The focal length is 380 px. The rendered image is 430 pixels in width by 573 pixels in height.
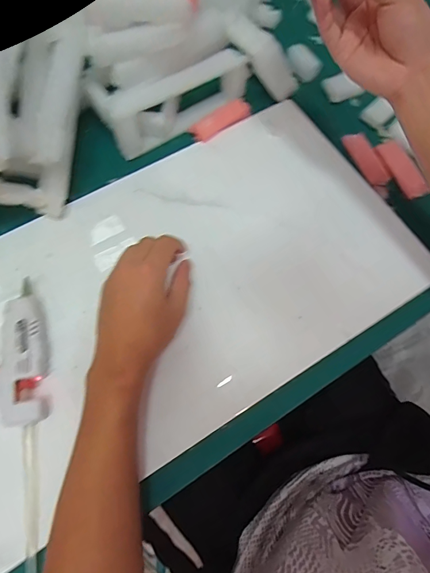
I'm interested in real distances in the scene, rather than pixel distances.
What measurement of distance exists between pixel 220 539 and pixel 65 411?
0.246 m

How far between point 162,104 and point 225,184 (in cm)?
12.4

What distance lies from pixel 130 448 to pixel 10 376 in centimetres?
13.6

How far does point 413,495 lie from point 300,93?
50.6 centimetres

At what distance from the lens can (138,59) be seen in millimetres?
431

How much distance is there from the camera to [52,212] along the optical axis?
42.2cm

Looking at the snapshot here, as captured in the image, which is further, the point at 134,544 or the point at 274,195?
the point at 274,195

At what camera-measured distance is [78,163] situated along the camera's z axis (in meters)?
0.475

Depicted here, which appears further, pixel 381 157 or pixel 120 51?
pixel 381 157

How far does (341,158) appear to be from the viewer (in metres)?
0.470

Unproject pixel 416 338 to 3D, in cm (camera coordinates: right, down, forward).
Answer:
(60.1, 15.5, 114.1)

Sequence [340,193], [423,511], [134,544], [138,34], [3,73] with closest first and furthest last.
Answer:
[134,544], [3,73], [423,511], [138,34], [340,193]

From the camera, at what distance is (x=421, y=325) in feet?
3.723

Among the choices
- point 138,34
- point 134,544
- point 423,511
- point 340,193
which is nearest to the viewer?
point 134,544

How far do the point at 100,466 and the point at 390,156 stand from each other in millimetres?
464

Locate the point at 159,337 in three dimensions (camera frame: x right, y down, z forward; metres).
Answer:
(-0.048, 0.044, 0.330)

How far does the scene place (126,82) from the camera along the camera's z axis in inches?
17.19

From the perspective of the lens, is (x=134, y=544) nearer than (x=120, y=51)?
Yes

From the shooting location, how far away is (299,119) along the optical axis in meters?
0.494

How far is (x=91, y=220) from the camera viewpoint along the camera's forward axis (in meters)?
0.439

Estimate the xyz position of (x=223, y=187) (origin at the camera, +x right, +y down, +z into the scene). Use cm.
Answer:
(1.1, -11.9, 46.1)

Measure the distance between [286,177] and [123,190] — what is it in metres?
0.196

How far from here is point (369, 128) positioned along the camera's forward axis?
503 mm
